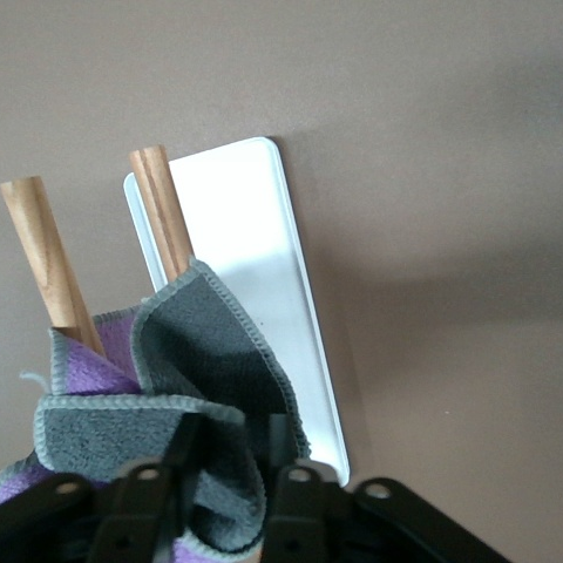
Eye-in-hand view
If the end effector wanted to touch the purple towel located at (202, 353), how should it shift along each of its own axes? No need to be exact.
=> 1 centimetre left / 3 centimetres up / 2 centimetres forward.
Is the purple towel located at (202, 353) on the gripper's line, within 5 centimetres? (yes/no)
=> Yes.
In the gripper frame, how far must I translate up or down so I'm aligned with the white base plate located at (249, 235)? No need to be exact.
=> 8 centimetres up.
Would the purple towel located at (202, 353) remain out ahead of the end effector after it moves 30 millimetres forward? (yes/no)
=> No.
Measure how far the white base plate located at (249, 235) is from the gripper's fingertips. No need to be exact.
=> 15 centimetres.
